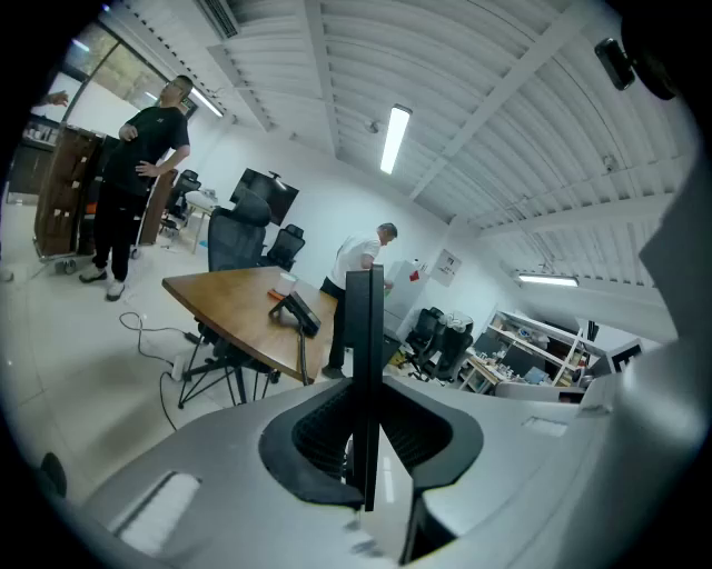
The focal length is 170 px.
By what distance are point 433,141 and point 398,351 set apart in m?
2.811

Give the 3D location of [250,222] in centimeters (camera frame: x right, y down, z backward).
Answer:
(-61.0, -35.8, -82.8)

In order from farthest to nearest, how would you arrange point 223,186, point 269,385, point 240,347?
point 223,186 → point 269,385 → point 240,347

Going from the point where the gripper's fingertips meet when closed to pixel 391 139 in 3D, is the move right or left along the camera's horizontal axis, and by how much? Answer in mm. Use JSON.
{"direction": "right", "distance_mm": 334}

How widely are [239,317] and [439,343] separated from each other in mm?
1987

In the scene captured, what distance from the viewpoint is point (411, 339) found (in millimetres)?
2506

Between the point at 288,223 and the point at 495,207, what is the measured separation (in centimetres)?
325.5

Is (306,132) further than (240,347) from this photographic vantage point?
Yes

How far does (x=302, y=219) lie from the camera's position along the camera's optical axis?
263.5 cm

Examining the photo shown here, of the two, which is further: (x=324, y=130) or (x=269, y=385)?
(x=324, y=130)

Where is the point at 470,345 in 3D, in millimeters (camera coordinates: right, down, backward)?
(1215, 650, -1586)

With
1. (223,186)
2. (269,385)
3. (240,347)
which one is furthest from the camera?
(223,186)

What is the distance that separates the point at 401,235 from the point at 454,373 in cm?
222.1

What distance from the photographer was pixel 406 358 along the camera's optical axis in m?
2.462

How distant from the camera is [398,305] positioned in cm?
242.5

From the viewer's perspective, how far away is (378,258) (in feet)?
9.089

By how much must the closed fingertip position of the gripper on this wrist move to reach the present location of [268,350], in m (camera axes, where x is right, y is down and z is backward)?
(-0.255, 0.126, -0.304)

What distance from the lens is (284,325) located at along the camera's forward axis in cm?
58.1

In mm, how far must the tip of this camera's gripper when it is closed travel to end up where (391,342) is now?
1973

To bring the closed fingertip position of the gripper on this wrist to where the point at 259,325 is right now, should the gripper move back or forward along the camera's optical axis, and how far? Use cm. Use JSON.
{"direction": "forward", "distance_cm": 38.2}

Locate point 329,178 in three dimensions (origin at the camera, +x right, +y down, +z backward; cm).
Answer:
(-49.9, -187.6, -262.1)

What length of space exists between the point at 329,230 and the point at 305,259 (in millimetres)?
629

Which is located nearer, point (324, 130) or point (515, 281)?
point (324, 130)

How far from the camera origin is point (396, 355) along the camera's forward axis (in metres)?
2.372

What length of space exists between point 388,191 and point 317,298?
98.83 inches

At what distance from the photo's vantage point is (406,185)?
8.760 ft

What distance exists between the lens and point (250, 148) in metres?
2.464
